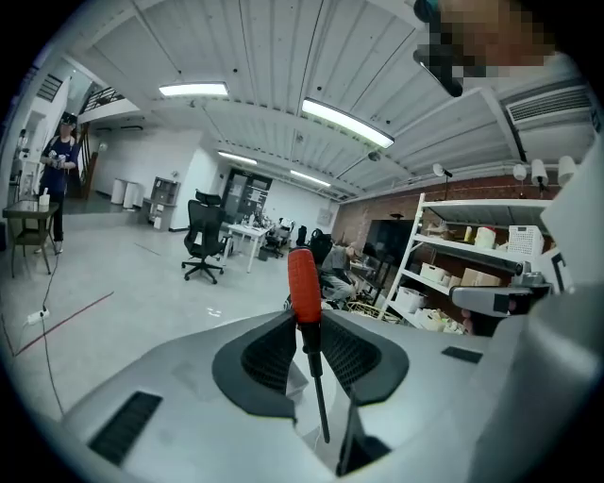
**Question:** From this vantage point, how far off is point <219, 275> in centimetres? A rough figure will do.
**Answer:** Approx. 192 cm.

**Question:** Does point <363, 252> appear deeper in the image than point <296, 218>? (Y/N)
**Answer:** N.

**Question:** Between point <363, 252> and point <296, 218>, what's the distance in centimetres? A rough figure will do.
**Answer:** Approx. 282 cm.

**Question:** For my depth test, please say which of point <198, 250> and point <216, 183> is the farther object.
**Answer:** Point <216, 183>.

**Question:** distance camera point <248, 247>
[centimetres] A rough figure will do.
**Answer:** Approx. 376 cm.

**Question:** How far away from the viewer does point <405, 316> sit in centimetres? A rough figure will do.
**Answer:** Approx. 117 cm.

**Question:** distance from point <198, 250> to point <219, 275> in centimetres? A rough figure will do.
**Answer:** Approx. 59 cm.

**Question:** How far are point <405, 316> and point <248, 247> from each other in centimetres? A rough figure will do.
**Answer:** Approx. 368 cm.

